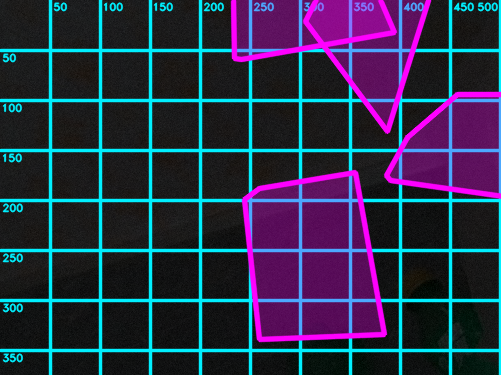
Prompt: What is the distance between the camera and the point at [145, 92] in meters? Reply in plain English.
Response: Roughly 0.577 m.

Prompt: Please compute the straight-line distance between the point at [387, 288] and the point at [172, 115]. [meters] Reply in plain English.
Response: Around 0.250 m.

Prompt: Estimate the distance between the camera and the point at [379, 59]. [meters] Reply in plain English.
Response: It's about 0.538 m away.

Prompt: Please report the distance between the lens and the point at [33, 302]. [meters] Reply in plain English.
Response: It's about 0.760 m away.

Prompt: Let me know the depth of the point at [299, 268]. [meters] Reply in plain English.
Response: The camera is 0.590 m from the point at [299, 268].

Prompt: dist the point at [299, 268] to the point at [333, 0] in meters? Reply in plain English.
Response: Just about 0.239 m.

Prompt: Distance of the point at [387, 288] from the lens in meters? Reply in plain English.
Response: It's about 0.533 m away.

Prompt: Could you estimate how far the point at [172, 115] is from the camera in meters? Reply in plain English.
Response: About 0.598 m from the camera.

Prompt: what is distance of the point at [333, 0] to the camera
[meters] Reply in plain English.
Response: I'd estimate 0.496 m.

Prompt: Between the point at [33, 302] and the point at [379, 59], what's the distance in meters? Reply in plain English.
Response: ~0.493 m

